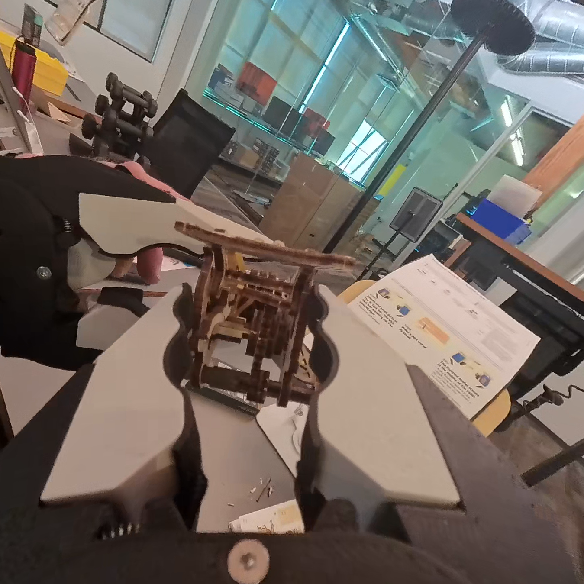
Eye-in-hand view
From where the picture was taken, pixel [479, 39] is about 1.83 m away.
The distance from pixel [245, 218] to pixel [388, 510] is 4.31 m.
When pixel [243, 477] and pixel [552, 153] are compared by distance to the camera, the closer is pixel [243, 477].
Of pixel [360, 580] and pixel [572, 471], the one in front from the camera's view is pixel [360, 580].
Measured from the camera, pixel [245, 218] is 4.23 m away.
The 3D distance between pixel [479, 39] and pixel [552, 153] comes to 1.16 m.
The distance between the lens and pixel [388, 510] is 0.06 m.
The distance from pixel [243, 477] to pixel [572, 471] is 4.35 m.
